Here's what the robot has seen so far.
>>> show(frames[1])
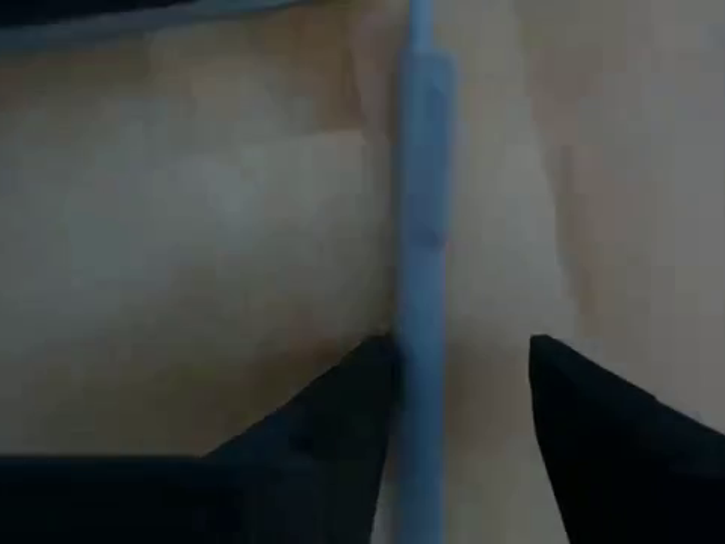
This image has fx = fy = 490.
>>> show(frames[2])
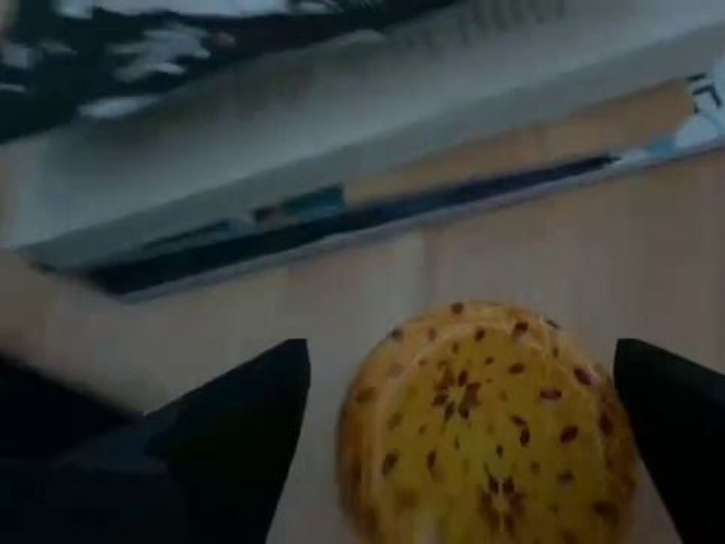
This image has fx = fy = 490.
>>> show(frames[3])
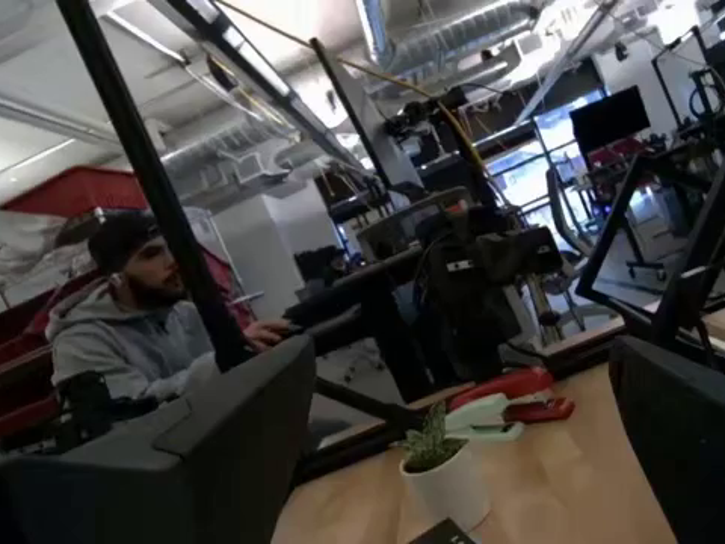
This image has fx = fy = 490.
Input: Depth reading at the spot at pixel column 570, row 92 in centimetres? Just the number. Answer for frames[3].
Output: 433.5
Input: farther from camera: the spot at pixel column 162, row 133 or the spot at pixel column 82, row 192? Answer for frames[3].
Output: spot at pixel column 162, row 133
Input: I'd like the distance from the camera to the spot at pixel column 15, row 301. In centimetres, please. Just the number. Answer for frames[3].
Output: 331.4
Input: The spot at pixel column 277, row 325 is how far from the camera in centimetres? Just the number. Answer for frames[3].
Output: 114.6
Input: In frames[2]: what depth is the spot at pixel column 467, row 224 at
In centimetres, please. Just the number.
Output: 15.5
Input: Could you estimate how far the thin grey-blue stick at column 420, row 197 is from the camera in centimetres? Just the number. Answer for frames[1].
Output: 11.3
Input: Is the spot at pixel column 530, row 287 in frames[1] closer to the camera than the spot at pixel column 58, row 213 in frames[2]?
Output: yes
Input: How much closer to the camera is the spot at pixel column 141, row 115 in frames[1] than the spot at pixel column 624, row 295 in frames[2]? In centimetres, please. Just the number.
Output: 2.9
